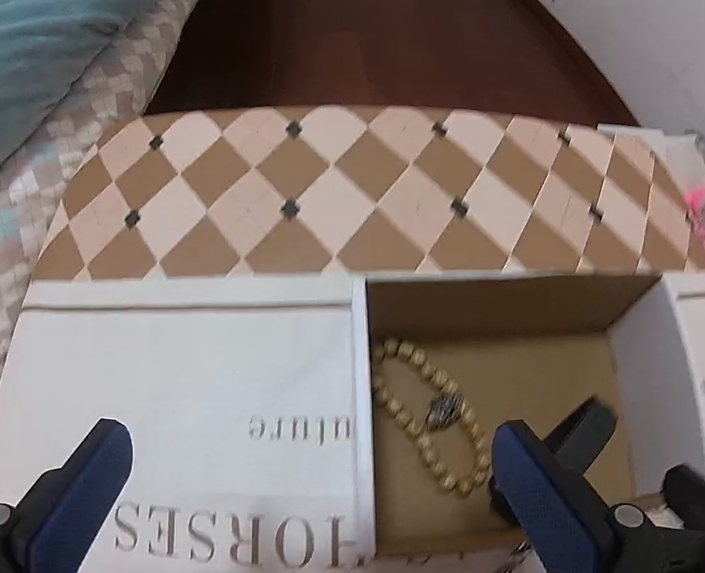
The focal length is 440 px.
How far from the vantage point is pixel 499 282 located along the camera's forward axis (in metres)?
0.200

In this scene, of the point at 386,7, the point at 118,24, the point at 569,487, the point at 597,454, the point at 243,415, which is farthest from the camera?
the point at 386,7

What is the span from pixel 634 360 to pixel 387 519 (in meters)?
0.173

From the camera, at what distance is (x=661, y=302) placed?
20.0cm

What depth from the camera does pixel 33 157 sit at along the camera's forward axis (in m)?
0.305

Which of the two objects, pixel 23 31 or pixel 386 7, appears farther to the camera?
pixel 386 7

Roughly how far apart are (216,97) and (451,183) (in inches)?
37.47

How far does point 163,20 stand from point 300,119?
0.350m

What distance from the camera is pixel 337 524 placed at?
20.2cm

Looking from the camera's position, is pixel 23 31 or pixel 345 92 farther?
pixel 345 92

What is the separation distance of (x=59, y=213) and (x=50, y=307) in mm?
89

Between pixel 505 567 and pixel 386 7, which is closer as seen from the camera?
pixel 505 567

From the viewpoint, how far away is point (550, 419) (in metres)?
0.230

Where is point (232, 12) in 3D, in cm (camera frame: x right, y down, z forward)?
(-40.6, -99.3, 130.9)

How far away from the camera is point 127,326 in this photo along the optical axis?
0.252 metres

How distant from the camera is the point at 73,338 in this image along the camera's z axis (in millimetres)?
246

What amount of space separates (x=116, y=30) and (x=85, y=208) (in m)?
0.241

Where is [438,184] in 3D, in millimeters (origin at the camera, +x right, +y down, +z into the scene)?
(64, -75, 314)

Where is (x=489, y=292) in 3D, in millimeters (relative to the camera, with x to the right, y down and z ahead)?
(67, 3, 206)

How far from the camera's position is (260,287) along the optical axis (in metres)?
0.269

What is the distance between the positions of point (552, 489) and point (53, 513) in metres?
0.102

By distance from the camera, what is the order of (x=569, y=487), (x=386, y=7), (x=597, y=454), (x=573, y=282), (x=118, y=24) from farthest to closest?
(x=386, y=7) > (x=118, y=24) > (x=573, y=282) > (x=597, y=454) > (x=569, y=487)

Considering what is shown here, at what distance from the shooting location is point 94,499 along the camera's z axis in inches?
3.08
